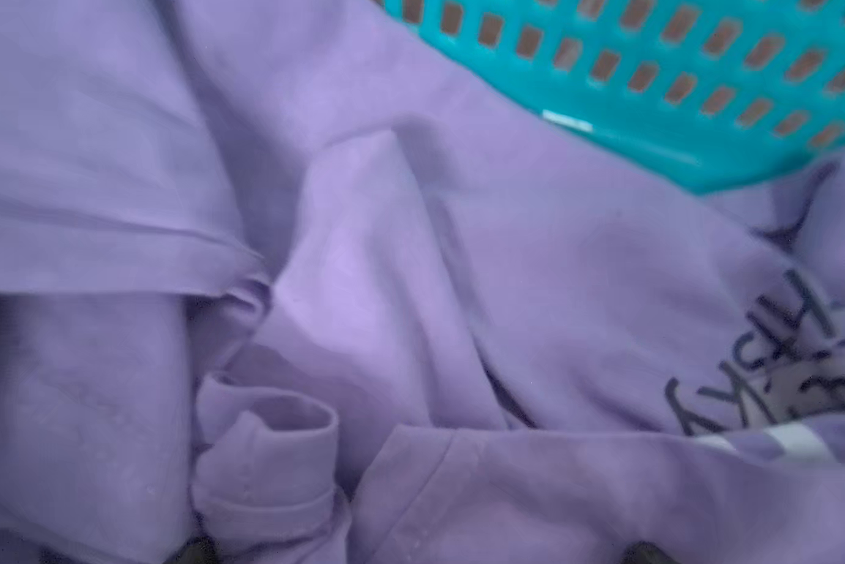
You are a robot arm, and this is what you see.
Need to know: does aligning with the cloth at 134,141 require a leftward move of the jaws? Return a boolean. True
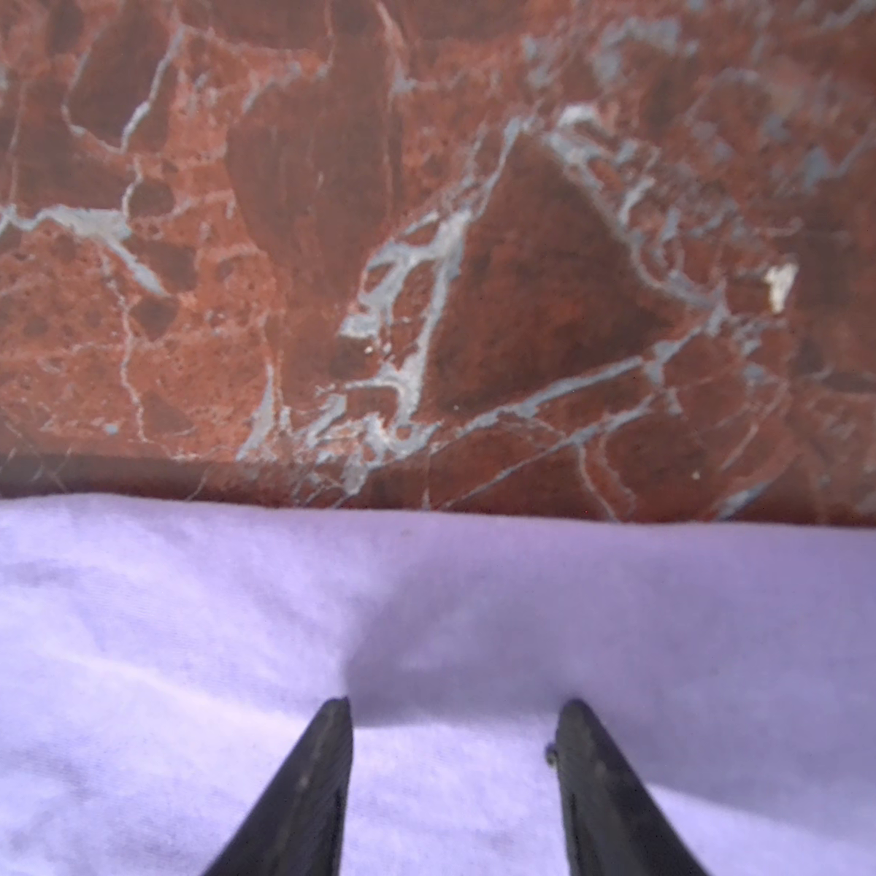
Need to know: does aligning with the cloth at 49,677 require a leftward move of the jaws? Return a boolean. True
